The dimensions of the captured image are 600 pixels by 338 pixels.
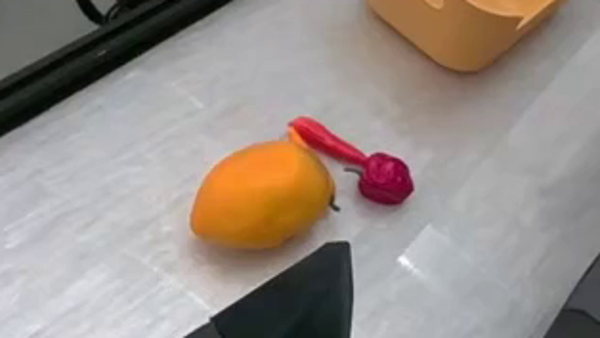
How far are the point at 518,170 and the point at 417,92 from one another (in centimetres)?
9.5

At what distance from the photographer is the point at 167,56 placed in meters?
0.45

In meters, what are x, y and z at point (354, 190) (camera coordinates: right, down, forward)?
(0.036, 0.014, 0.403)

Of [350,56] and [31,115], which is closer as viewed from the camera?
[31,115]

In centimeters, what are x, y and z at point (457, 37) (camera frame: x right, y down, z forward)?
(11.4, -9.6, 43.6)

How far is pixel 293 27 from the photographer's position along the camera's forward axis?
47.7 centimetres

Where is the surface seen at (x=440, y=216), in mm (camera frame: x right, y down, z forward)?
(92, 31, 398)

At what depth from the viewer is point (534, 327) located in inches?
14.20

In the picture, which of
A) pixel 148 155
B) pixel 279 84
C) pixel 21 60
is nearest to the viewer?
pixel 148 155

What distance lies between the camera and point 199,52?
452 mm

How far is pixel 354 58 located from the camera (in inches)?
18.37

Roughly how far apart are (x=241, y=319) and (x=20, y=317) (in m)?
0.30

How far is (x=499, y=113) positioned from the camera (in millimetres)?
453

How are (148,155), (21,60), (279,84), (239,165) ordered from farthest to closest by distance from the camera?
1. (21,60)
2. (279,84)
3. (148,155)
4. (239,165)

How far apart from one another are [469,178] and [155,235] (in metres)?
0.20

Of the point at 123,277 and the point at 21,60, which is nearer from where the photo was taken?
the point at 123,277

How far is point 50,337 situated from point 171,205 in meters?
0.09

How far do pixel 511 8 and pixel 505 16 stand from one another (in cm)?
12.5

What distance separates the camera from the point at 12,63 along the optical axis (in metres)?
1.52

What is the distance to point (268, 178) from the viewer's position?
1.119 feet

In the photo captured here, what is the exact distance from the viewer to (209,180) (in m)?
0.35

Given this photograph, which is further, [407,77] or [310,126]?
[407,77]

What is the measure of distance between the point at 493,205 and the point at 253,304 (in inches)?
13.88
